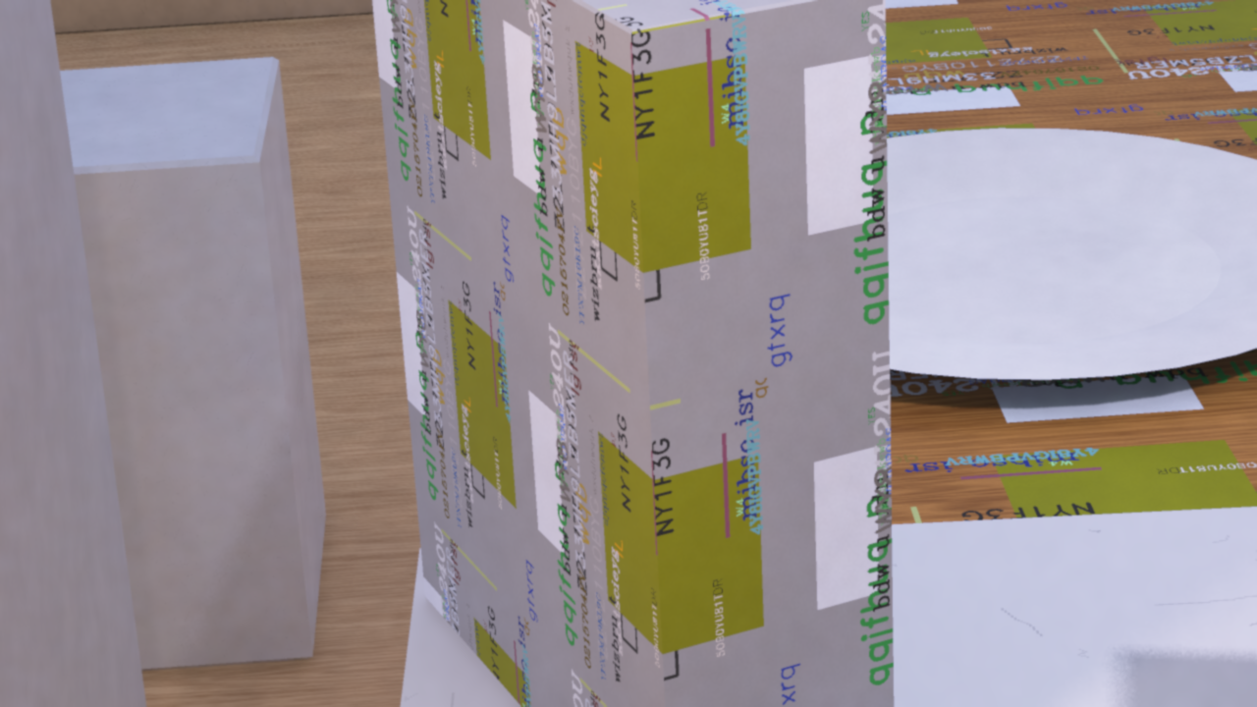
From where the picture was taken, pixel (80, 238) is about 1.78 meters away.
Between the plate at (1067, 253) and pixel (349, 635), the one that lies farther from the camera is pixel (349, 635).
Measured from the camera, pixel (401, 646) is 2.09 meters away.
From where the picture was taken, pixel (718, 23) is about 0.63 meters away.
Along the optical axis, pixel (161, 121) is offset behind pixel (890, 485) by 1.31 meters.
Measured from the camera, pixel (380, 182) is 3.05 meters away.
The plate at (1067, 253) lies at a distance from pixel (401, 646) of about 1.09 meters.
